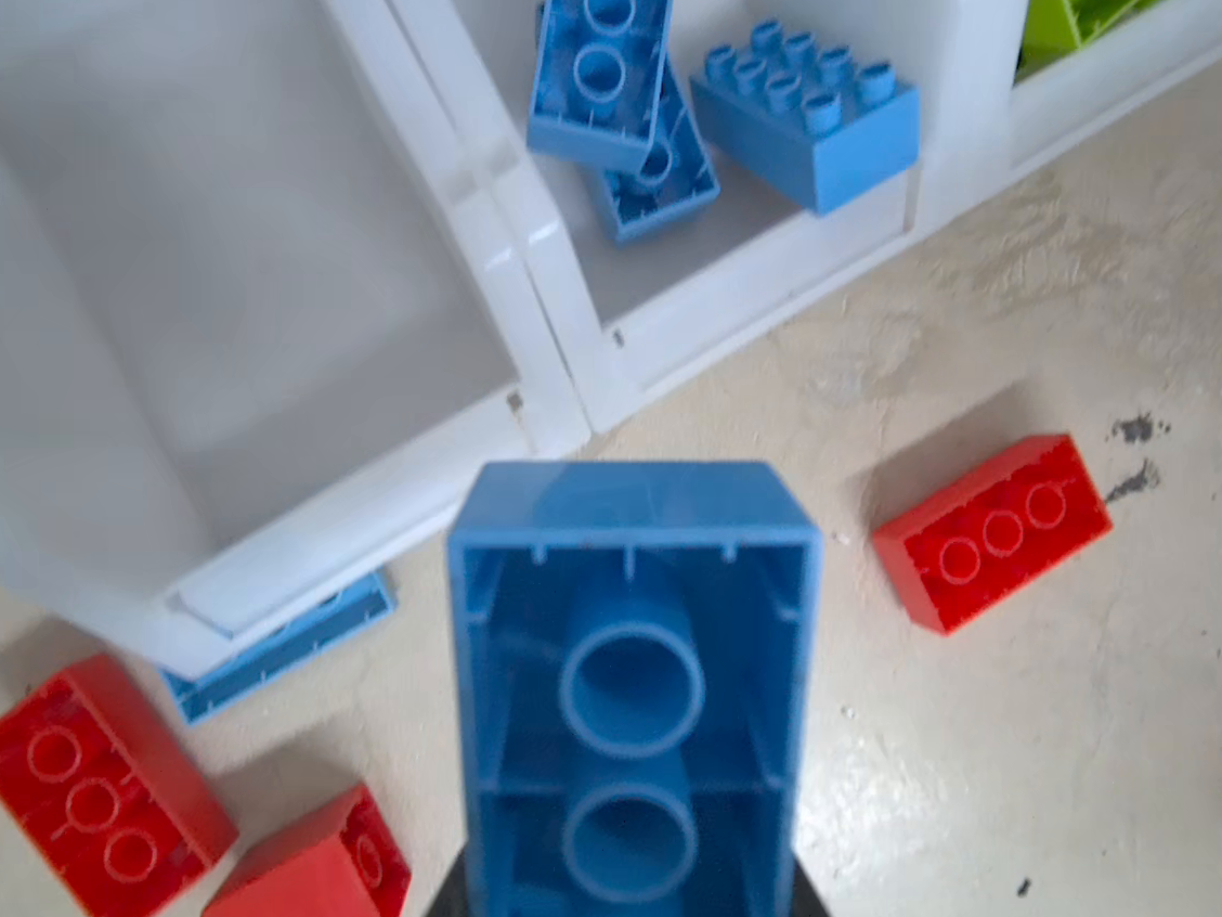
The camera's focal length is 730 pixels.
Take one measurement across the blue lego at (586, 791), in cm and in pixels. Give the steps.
Physical size ≈ 3.2 cm
Edges: (465, 791), (795, 791)
Size in pixels = 795 - 465 = 330 px
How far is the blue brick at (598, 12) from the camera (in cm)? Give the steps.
Physical size ≈ 3.1 cm
Edges: (546, 6), (668, 22)
Size in pixels = √((668 - 546)² + (22 - 6)²) = 123 px
Distance from the camera = focal length · physical size / size in pixels = 730 · 3.1 / 123 = 18.4 cm
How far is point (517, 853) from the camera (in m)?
0.081
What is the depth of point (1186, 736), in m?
0.250
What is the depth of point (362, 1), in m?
0.147
